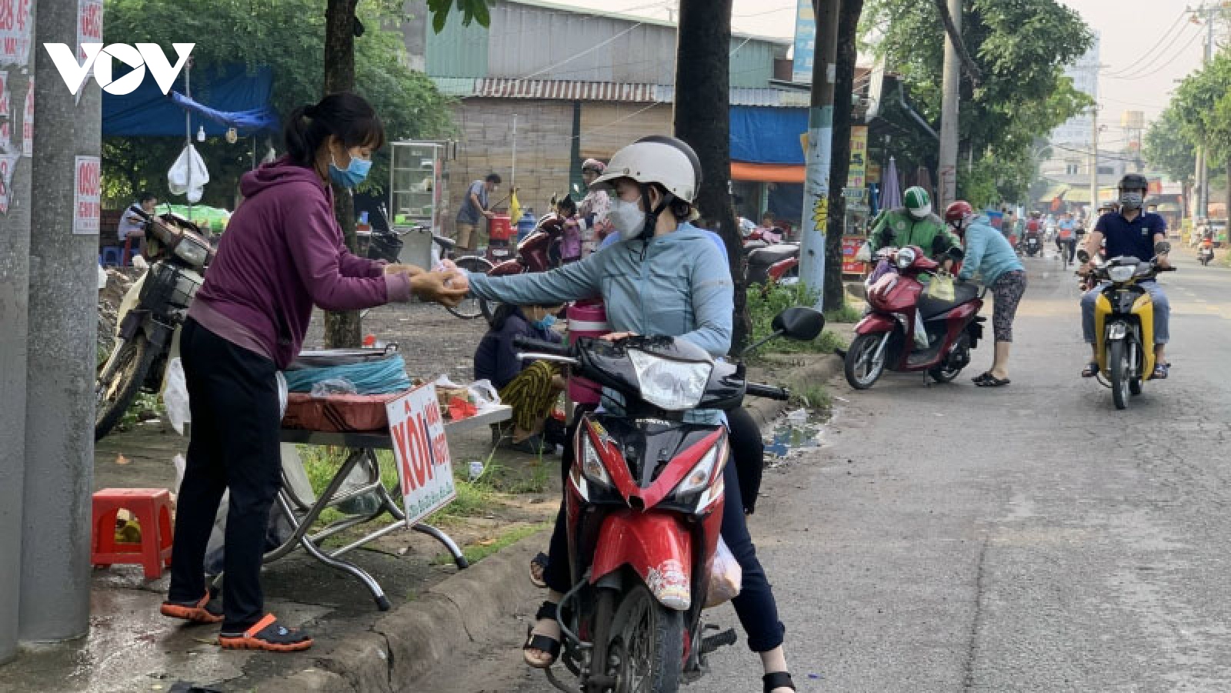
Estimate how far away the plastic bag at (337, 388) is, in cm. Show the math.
Opposite edges: (310, 391), (357, 388)
Physical size ≈ 16.7 cm
Apparent size = sqrt((357 - 310)^2 + (391 - 388)^2) = 47 px
Focal length ≈ 1510 px
Distance = focal length * physical size / apparent size = 1510 * 16.7 / 47 = 536.5 cm
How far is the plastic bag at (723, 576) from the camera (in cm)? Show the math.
Opposite edges: (719, 536), (711, 607)
Physical size ≈ 21.5 cm
Apparent size = sqrt((719 - 711)^2 + (607 - 536)^2) = 71 px
Distance = focal length * physical size / apparent size = 1510 * 21.5 / 71 = 457.3 cm
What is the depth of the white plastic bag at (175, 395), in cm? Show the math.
Opposite edges: (172, 357), (178, 434)
Physical size ≈ 29.7 cm
Apparent size = sqrt((178 - 172)^2 + (434 - 357)^2) = 77 px
Distance = focal length * physical size / apparent size = 1510 * 29.7 / 77 = 582.4 cm
